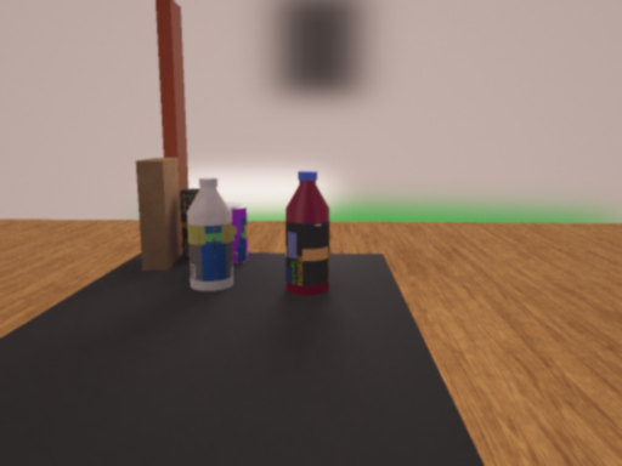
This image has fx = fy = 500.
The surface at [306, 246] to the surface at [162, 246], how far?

roughly 11.6 inches

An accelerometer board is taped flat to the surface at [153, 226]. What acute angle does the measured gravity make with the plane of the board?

roughly 0°

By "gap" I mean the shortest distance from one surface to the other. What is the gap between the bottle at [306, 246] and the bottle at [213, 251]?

roughly 3.4 inches

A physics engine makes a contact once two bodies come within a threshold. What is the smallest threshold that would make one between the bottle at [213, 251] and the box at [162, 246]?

roughly 3.7 inches

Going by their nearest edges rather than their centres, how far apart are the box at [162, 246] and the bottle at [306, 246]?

roughly 9.3 inches

